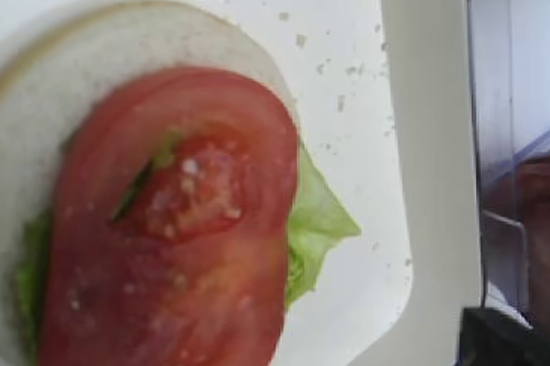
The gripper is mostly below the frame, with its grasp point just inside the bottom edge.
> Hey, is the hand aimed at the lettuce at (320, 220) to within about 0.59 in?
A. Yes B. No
B.
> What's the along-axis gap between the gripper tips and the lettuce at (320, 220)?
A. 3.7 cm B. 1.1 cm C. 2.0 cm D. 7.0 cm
D.
